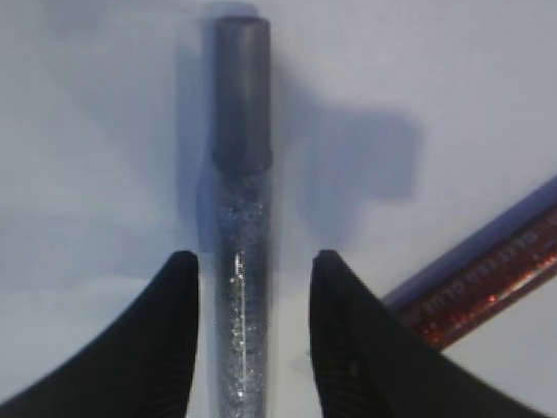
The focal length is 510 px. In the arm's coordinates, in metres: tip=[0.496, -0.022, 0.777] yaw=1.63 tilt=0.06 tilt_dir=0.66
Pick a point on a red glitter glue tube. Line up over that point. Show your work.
Red glitter glue tube: pixel (513, 267)
Spot straight below the gripper: (255, 280)
Offset right in the image: about 0.063 m
Offset up in the image: about 0.002 m
Image right, in the arm's axes = (cos(yaw), sin(yaw)) = (cos(1.63), sin(1.63)) = (-0.059, 0.998)
Image up, in the arm's axes = (-sin(yaw), cos(yaw)) = (-0.998, -0.059)
Move = offset right * image right + offset up * image up = 0.063 * (-0.059, 0.998) + 0.002 * (-0.998, -0.059) = (-0.006, 0.063) m
Target = tip + move = (0.496, -0.022) + (-0.006, 0.063) = (0.490, 0.041) m
Length of the move = sqrt((-0.006)^2 + 0.063^2) = 0.063 m
Lined up already (within 0.02 m)? 0.063 >= 0.02, so no
